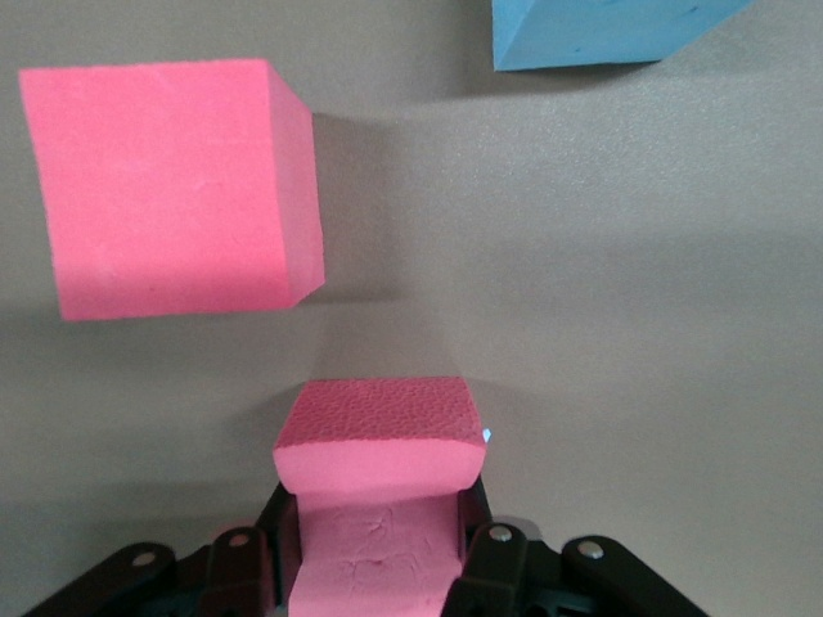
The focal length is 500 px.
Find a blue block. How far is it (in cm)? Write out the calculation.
Pixel: (538, 32)
Edges: (494, 35), (701, 35)
Apparent size = 701 - 494 = 207 px
Real size ~ 6.3 cm
Distance from the camera = focal length * real size / apparent size = 500 * 6.3 / 207 = 15.2 cm
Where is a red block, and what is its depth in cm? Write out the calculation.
Pixel: (178, 176)
Edges: (166, 64), (180, 313)
Apparent size = sqrt((180 - 166)**2 + (313 - 64)**2) = 249 px
Real size ~ 5.9 cm
Distance from the camera = focal length * real size / apparent size = 500 * 5.9 / 249 = 11.8 cm
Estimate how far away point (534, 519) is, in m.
0.20
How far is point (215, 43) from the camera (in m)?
0.17
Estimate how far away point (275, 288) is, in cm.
12.5
